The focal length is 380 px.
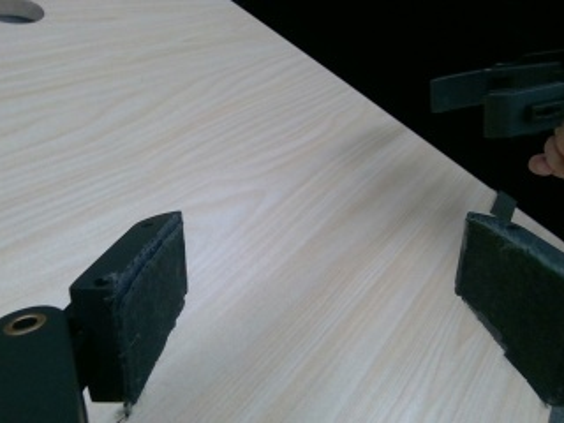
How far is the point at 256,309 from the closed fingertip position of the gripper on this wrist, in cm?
12.2

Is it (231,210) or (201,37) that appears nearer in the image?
(231,210)

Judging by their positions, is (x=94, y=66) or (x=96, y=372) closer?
(x=96, y=372)

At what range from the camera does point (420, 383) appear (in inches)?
8.68

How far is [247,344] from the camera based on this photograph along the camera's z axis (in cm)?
20.5

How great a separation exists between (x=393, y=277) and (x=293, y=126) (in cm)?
16.4

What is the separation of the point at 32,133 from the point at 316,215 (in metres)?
0.20

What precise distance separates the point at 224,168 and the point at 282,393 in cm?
16.2

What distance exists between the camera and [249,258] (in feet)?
0.79

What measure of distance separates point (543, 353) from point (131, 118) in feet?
0.95

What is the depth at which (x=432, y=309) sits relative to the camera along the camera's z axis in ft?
0.85

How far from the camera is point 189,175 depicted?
0.27 m

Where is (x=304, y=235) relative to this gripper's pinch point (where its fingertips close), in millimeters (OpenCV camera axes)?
(3, 10, 156)

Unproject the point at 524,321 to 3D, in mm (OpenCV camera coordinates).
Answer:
(47, 21, 73)

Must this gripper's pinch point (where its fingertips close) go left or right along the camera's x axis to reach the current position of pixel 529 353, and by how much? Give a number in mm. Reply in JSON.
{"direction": "right", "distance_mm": 35}

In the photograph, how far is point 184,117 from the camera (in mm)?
311

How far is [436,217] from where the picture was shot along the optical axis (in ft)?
1.07

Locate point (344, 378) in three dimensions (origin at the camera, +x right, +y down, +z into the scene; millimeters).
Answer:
(35, 92, 209)

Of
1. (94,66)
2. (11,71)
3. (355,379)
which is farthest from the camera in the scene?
(94,66)

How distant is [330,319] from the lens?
230mm

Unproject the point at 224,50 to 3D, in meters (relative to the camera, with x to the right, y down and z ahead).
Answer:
(-0.060, -0.170, 0.401)

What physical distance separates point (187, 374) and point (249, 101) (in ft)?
0.81

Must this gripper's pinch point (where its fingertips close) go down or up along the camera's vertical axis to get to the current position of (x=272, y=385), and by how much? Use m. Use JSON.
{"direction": "down", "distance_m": 0.082}

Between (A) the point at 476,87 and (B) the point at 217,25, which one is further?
(B) the point at 217,25

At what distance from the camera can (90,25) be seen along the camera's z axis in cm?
35.4

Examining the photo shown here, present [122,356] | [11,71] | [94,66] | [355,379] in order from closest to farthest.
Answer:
[122,356]
[355,379]
[11,71]
[94,66]

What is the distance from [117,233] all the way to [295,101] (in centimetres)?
22.6
